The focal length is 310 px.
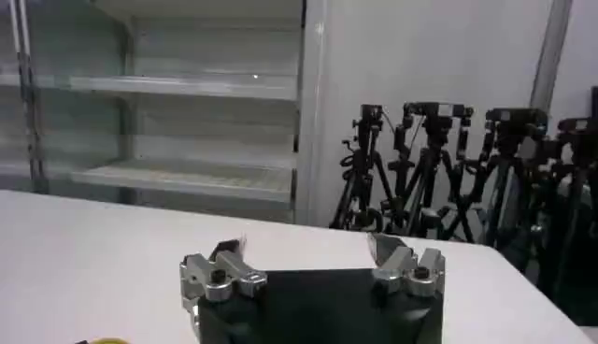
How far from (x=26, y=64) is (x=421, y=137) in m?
1.584

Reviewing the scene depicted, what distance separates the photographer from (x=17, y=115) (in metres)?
1.178

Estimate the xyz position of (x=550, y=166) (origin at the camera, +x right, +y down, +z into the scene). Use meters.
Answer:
(0.945, -0.042, 1.165)

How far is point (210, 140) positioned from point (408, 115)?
0.918 metres

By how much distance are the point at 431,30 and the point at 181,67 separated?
1.216m

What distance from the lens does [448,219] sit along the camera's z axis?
53.41 inches

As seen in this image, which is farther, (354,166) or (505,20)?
(505,20)

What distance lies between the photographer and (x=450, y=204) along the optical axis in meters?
1.355

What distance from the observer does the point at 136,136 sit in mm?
1557

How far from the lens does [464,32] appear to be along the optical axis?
146.5 cm

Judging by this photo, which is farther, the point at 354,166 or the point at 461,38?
the point at 461,38

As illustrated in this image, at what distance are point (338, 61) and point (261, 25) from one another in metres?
0.408

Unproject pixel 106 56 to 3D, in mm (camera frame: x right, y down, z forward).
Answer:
(-889, -550, 1391)

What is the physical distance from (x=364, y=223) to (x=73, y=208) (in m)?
0.866

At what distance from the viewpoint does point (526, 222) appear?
1056 mm

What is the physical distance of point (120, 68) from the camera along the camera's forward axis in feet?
4.823

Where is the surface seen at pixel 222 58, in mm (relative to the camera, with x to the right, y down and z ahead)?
(-378, -564, 1458)

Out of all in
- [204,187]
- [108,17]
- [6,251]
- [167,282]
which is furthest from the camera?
[108,17]

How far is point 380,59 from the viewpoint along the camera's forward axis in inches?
59.98

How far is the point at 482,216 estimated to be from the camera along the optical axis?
4.232ft

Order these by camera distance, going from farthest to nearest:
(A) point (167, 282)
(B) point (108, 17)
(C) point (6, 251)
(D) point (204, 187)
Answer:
(B) point (108, 17) > (D) point (204, 187) > (C) point (6, 251) > (A) point (167, 282)

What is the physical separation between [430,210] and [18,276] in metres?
1.228

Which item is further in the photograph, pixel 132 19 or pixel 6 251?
pixel 132 19
